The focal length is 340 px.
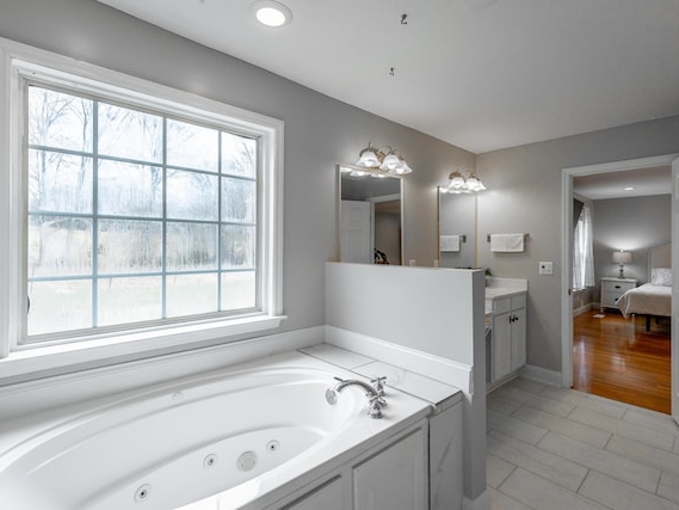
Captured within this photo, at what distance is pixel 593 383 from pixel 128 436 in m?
3.78

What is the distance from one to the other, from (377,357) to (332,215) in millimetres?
1042

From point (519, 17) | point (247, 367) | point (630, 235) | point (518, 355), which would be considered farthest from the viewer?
point (630, 235)

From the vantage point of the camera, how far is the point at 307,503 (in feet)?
3.58

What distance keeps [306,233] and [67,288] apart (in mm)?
1306

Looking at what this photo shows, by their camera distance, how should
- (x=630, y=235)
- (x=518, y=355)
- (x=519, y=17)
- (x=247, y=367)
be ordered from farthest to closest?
1. (x=630, y=235)
2. (x=518, y=355)
3. (x=247, y=367)
4. (x=519, y=17)

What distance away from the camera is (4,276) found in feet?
4.65

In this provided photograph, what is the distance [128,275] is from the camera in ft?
5.88

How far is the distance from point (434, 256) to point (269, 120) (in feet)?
6.53

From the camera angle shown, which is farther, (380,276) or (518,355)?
(518,355)

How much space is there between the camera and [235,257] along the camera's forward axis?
219 cm

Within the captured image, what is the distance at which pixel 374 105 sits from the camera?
103 inches

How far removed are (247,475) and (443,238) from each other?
2.58 metres

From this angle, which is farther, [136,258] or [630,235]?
[630,235]

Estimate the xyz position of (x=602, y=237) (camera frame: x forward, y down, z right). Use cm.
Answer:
(694, -37, 545)

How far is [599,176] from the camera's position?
15.3 ft

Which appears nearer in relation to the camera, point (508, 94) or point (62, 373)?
point (62, 373)

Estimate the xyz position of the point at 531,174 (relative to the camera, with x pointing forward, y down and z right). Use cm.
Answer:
(338, -80, 193)

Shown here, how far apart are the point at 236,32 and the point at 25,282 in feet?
5.02

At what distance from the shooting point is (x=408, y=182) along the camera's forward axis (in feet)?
10.0

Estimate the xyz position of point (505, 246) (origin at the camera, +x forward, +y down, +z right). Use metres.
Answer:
(3.53, -0.09, 1.74)

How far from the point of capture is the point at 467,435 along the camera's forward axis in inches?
65.9

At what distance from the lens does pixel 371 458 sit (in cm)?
128
